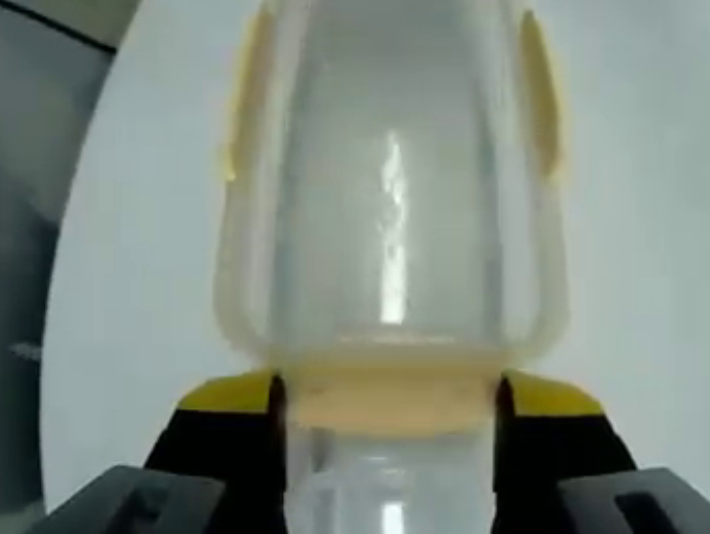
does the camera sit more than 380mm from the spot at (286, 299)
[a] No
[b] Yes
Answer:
a
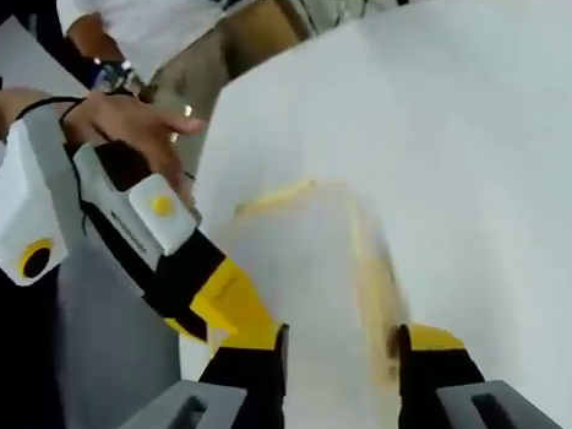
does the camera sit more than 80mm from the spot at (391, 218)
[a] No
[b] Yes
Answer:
b
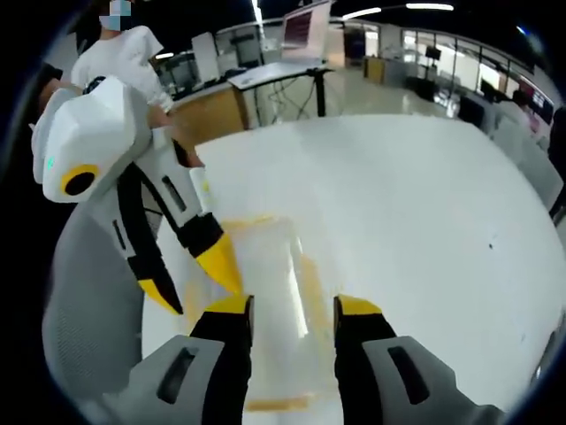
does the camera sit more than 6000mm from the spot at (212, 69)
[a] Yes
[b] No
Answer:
b
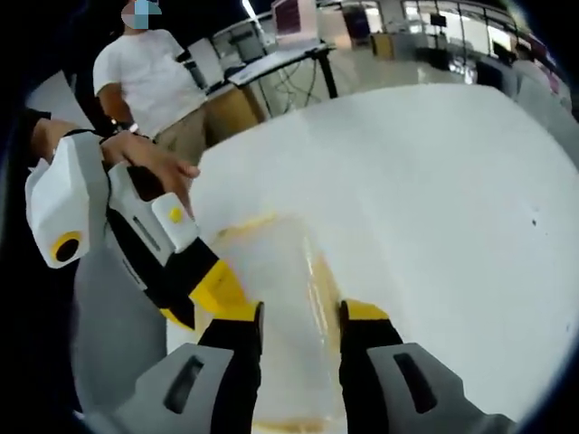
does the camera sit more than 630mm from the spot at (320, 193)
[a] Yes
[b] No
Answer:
b
